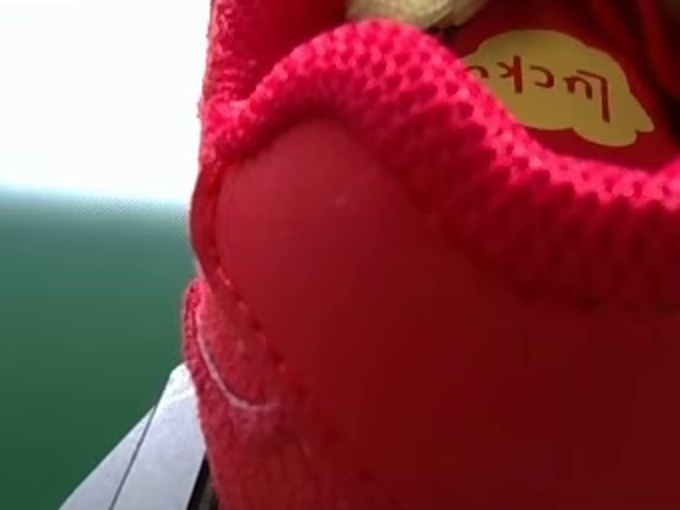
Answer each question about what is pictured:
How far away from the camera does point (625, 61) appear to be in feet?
0.258

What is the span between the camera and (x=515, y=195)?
50mm

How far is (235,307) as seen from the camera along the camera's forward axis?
58 mm

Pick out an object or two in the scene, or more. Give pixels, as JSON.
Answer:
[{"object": "shoe", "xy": [567, 373]}]

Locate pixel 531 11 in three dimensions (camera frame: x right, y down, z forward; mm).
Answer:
(20, -25, 82)

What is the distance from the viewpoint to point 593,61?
0.078 m

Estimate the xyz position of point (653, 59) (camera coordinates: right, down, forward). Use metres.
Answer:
(0.031, -0.020, 0.078)

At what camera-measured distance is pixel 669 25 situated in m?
0.078

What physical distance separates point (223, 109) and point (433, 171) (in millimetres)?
20

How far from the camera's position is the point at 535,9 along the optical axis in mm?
82

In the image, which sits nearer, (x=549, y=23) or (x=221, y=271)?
(x=221, y=271)

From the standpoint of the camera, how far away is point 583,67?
78 mm

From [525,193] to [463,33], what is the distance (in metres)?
0.036

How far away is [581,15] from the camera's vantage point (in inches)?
3.22

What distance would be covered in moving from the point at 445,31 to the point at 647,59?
2.1 centimetres

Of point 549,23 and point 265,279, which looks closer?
point 265,279
